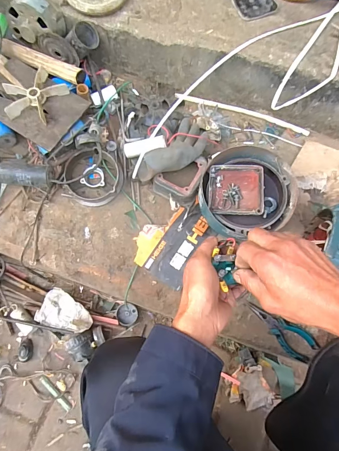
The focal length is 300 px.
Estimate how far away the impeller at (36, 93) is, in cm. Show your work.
Endpoints: (4, 90), (69, 90)
True size ≈ 14.3 cm
Size in the image = 69 - 4 = 65 px
Distance = focal length × true size / size in the image = 300 × 14.3 / 65 = 66.0 cm
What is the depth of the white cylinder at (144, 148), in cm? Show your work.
Endpoints: (123, 152), (165, 142)
True size ≈ 9.8 cm
Size in the image = √((165 - 123)² + (152 - 142)²) = 43 px
Distance = focal length × true size / size in the image = 300 × 9.8 / 43 = 68.4 cm
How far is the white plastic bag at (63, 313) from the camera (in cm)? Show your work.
Endpoints: (43, 299), (90, 327)
True size ≈ 13.4 cm
Size in the image = √((90 - 43)² + (327 - 299)²) = 55 px
Distance = focal length × true size / size in the image = 300 × 13.4 / 55 = 73.1 cm
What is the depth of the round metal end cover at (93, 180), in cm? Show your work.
Endpoints: (63, 178), (124, 178)
True size ≈ 13.8 cm
Size in the image = 124 - 63 = 61 px
Distance = focal length × true size / size in the image = 300 × 13.8 / 61 = 67.9 cm
